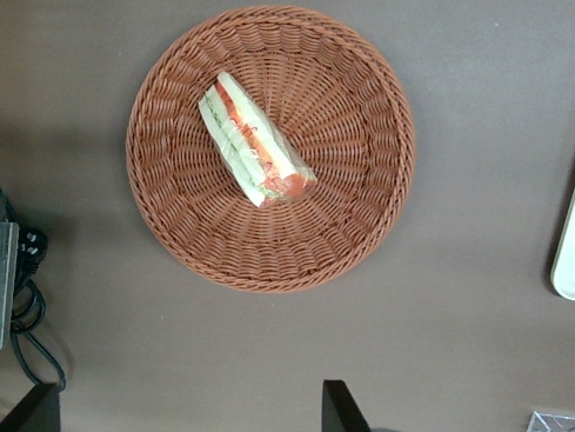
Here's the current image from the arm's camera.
Q: Say the depth of pixel (256, 208). Use metres.
A: Roughly 0.523 meters from the viewpoint.
Q: Tell me which of pixel (487, 413) and pixel (107, 183) is more distant from the lens.
A: My answer is pixel (487, 413).
Q: Which is at a greater distance from the camera, pixel (211, 52) or pixel (306, 347)?
A: Pixel (306, 347), it's more distant.
Q: How far is pixel (547, 378) from where the picture was taken, in metres?
A: 0.610 meters from the camera.
Q: Camera-to-pixel (500, 273) range, in metres?
A: It's about 0.569 meters away.
Q: How far apart, point to point, are pixel (500, 273) and pixel (256, 208), in metres?
A: Just about 0.305 meters.
